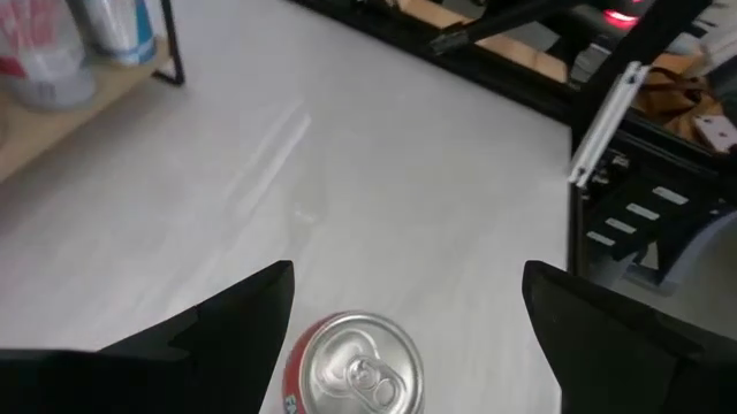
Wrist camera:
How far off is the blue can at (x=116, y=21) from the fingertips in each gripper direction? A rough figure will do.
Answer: 21 cm left, then 10 cm up, then 22 cm forward
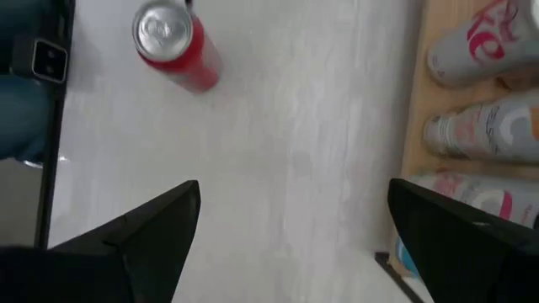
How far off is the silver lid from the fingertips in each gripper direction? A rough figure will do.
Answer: 10 cm left, then 8 cm up, then 16 cm forward
